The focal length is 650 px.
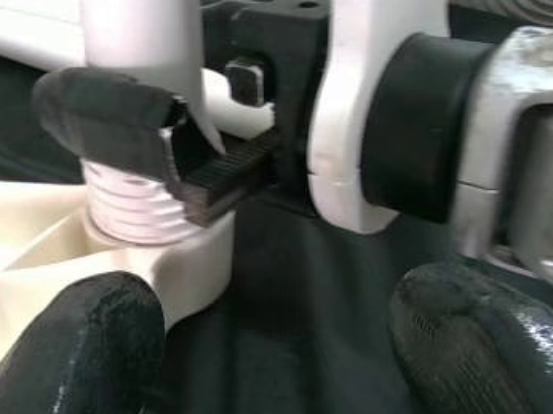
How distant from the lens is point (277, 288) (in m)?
0.228

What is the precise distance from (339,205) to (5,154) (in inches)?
7.64

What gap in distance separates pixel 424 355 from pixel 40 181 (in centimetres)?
23.0

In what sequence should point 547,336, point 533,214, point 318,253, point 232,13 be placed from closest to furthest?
point 547,336 < point 533,214 < point 232,13 < point 318,253

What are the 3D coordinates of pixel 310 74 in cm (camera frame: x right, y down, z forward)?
(0.9, -3.4, 17.1)

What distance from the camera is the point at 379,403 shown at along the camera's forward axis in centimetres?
18.8

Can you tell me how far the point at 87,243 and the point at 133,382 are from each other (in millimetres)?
137

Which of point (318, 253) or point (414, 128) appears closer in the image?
point (414, 128)

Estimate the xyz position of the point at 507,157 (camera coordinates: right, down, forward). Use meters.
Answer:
(0.050, -0.010, 0.146)

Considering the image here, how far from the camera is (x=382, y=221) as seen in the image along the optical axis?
0.189 m

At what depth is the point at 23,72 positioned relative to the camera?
0.379m

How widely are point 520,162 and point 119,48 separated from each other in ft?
0.354

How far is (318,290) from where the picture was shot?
0.746 feet

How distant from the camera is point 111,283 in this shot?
9.1 centimetres

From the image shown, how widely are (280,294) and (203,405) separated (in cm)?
5.3

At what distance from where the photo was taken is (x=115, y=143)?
178 mm

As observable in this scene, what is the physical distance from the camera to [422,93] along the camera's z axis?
0.154 m

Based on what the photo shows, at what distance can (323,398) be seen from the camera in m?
0.188

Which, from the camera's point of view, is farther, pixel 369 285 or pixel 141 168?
pixel 369 285

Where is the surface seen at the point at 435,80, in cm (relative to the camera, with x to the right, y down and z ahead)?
(3.6, -2.8, 15.4)

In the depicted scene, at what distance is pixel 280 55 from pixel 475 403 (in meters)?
0.122

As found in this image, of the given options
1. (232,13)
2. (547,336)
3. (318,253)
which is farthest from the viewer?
(318,253)
